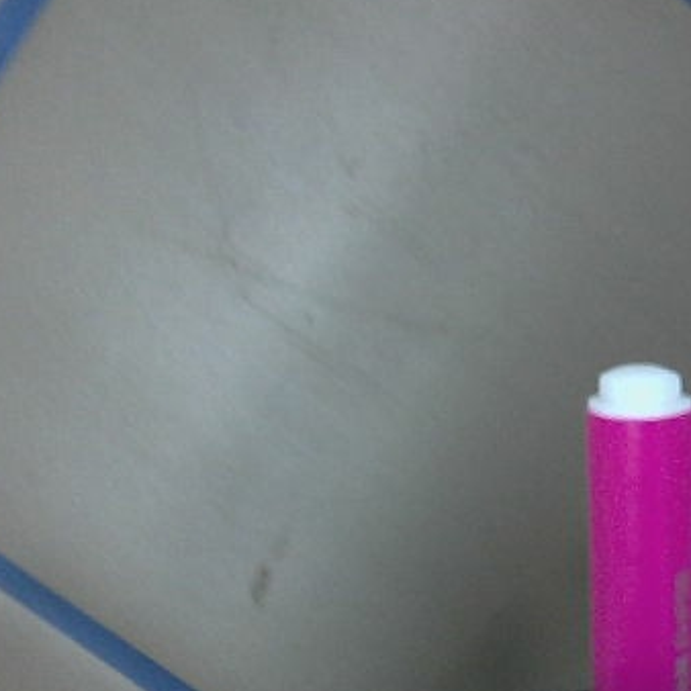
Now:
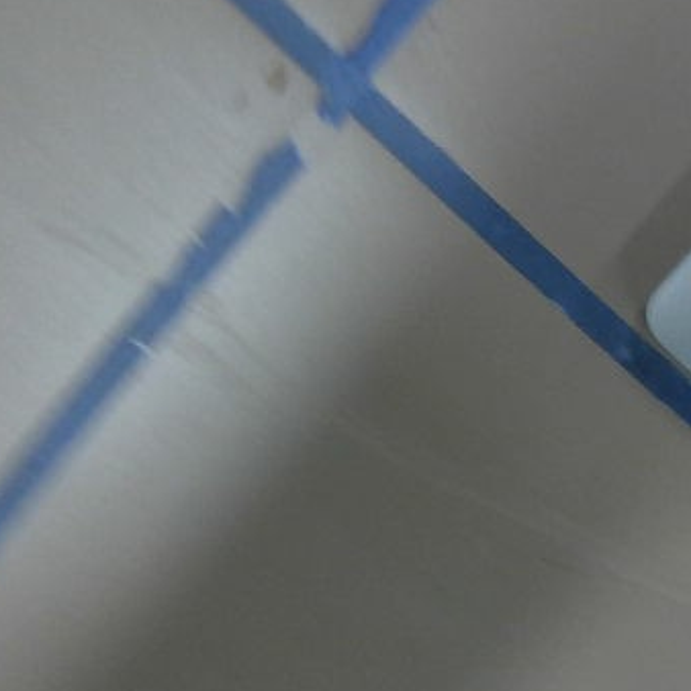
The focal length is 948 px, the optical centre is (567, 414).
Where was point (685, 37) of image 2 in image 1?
out of view
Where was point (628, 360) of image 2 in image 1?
out of view
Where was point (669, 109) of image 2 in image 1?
out of view
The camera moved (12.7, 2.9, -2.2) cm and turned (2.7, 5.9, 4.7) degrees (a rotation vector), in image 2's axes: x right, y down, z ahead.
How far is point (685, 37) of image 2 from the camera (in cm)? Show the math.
Same point in image 1: out of view, so can't triangulate
Depth by eye ~ 25.6 cm
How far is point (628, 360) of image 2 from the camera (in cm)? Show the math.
Same point in image 1: out of view, so can't triangulate
Depth by eye ~ 27.3 cm
